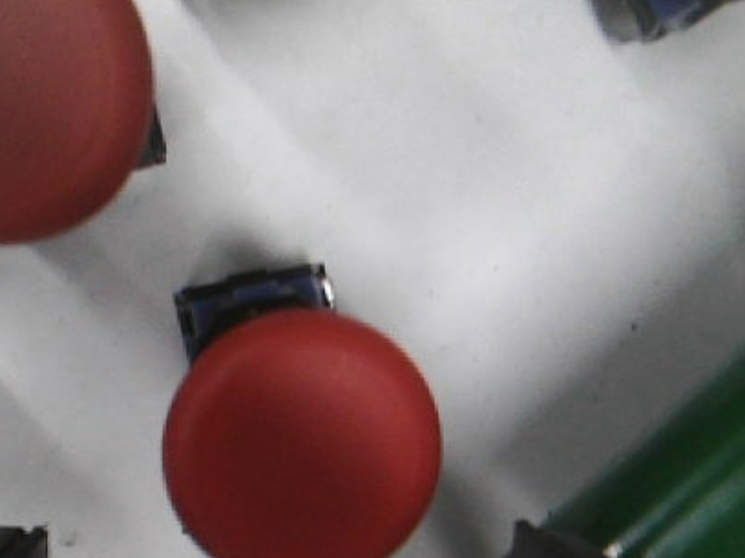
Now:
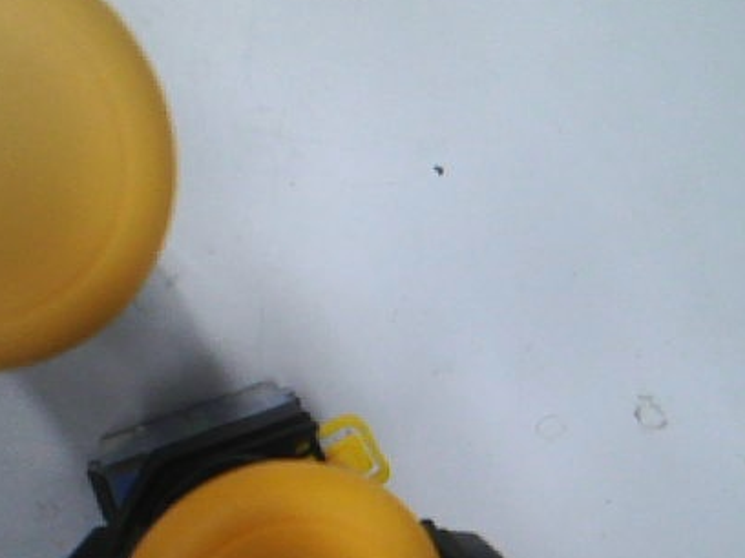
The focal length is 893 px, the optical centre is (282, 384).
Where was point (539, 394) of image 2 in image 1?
out of view
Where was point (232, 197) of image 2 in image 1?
out of view
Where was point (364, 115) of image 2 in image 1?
out of view
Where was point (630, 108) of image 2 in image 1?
out of view
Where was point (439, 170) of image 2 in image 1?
out of view
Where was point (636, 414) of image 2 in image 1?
out of view
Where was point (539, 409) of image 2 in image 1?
out of view
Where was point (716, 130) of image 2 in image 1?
out of view
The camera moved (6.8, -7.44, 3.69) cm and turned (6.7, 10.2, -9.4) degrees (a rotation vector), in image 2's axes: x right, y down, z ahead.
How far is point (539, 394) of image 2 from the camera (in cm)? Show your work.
In image 1: out of view, so can't triangulate
Depth ≈ 18.5 cm
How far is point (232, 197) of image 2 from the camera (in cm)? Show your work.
In image 1: out of view, so can't triangulate
Depth ≈ 16.1 cm
